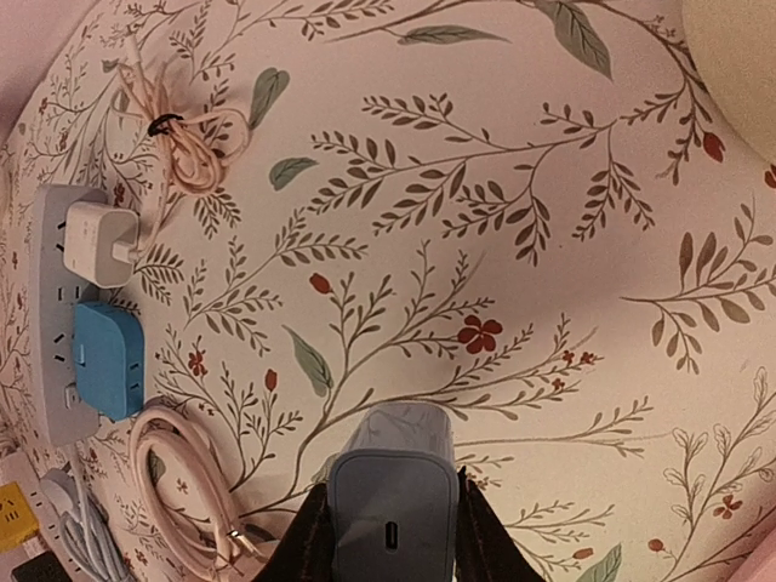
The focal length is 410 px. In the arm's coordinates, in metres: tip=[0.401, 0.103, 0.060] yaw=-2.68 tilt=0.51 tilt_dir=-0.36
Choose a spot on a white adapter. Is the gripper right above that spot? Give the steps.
White adapter: pixel (101, 233)
Going straight down, the gripper lands at: (395, 500)
Offset right in the picture ≈ -0.167 m
Offset up in the picture ≈ 0.079 m
Picture right, in the arm's axes = (cos(yaw), sin(yaw)) = (cos(-2.68), sin(-2.68)) = (-0.895, -0.445)
Picture up, in the arm's axes = (-sin(yaw), cos(yaw)) = (0.445, -0.895)
Move = offset right · picture right + offset up · picture up = -0.167 · (-0.895, -0.445) + 0.079 · (0.445, -0.895) = (0.185, 0.004) m
Goal = tip + move = (0.401, 0.103) + (0.185, 0.004) = (0.586, 0.107) m
Length of the move = √(0.185² + 0.004²) = 0.185 m
Lined up (within 0.02 m)? 0.185 ≥ 0.02, so no
